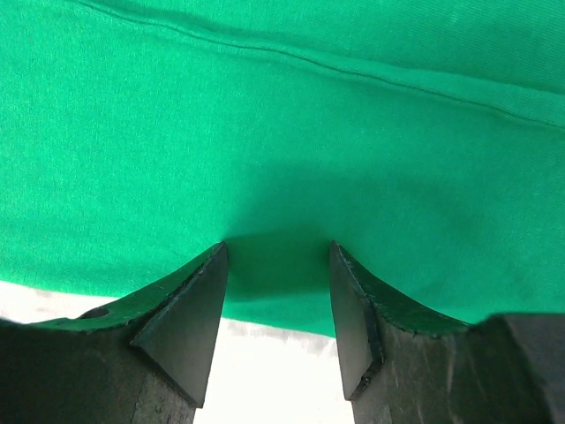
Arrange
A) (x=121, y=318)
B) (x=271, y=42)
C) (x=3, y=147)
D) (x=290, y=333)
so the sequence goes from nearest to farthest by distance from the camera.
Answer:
(x=121, y=318)
(x=271, y=42)
(x=3, y=147)
(x=290, y=333)

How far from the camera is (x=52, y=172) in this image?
0.14 metres

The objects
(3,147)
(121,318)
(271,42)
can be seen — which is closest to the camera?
(121,318)

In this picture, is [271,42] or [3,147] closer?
[271,42]

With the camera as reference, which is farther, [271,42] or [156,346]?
[271,42]

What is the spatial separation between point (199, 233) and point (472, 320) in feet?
0.42

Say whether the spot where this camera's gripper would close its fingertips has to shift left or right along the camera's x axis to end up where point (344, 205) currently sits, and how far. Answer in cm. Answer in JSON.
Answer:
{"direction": "right", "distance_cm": 2.7}

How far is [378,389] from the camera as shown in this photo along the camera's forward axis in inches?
2.75

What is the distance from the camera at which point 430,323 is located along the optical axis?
0.07m

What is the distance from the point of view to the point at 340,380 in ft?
0.60

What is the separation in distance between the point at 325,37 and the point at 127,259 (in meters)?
0.12

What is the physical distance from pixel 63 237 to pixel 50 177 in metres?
0.03

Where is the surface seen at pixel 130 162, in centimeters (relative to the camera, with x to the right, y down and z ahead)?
(-6.3, -1.9, 13.6)

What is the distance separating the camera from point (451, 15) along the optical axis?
111mm

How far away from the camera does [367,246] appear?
144 millimetres

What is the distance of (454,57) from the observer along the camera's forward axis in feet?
0.38

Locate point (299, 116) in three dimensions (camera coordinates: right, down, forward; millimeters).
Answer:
(4, -34, 126)

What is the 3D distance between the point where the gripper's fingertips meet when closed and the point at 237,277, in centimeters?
2.2

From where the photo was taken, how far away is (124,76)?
4.88 inches

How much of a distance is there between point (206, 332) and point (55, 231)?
3.46 inches

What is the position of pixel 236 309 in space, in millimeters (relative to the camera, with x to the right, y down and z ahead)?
(-25, 47, 164)

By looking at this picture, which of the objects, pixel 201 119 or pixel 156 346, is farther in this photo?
pixel 201 119

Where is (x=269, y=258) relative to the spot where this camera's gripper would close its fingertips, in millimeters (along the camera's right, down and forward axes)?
(-3, 2, 0)

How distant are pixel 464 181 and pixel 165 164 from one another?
0.12 metres

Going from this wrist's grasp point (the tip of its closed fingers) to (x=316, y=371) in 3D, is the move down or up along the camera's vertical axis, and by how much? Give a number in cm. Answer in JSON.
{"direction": "down", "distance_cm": 6.6}

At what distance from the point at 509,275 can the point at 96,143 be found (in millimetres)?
176

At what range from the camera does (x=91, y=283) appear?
6.24 inches
